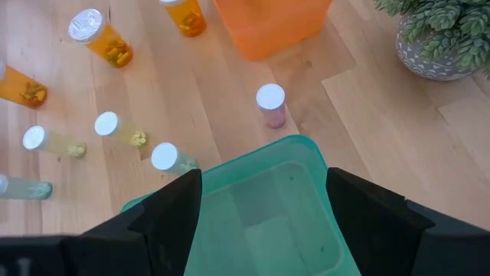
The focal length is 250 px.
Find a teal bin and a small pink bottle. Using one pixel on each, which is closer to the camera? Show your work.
Teal bin: pixel (268, 231), depth ~ 25.4 cm
Small pink bottle: pixel (271, 95), depth ~ 23.0 cm
Compare the depths: 23.0 < 25.4
Closer: small pink bottle
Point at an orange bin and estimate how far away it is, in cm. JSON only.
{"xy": [268, 24], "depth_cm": 25.4}
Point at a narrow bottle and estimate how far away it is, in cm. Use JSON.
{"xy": [17, 188], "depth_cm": 27.3}
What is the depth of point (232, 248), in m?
0.255
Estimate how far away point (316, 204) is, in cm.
25.3
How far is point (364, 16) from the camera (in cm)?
30.9
